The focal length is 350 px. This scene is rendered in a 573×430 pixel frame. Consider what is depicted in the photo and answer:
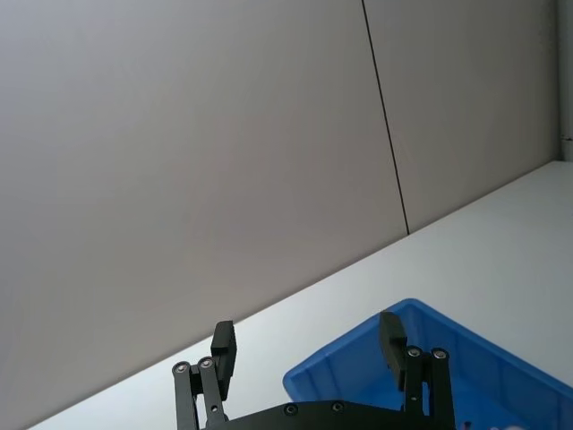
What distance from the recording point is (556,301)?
423mm

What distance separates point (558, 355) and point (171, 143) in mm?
516

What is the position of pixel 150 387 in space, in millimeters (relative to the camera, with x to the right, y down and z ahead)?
(-190, 247, 486)

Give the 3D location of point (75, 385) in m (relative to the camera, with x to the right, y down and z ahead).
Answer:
(-0.305, 0.253, 0.502)

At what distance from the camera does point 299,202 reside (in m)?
0.578

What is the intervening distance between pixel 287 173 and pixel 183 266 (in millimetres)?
214

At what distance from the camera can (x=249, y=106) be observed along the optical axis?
0.516 m

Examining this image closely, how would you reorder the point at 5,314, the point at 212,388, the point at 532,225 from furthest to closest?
the point at 532,225
the point at 5,314
the point at 212,388

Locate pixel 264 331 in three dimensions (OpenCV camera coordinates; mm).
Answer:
(-35, 183, 528)

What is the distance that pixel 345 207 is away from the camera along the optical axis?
2.013 ft

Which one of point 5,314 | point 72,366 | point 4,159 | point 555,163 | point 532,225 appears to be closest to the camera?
point 4,159

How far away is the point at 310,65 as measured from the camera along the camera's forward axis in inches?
21.17

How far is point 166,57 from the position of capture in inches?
18.21

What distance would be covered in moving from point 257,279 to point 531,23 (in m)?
0.695

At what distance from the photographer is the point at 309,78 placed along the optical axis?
0.541m

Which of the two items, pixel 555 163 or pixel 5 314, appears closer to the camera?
pixel 5 314

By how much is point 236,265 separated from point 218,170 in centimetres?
15.3

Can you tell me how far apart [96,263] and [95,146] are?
159 mm

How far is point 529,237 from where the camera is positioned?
1.809 feet

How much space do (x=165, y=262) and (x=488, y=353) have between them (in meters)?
0.415

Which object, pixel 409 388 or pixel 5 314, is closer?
pixel 409 388

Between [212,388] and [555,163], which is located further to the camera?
[555,163]

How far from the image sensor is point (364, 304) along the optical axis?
52.1 centimetres
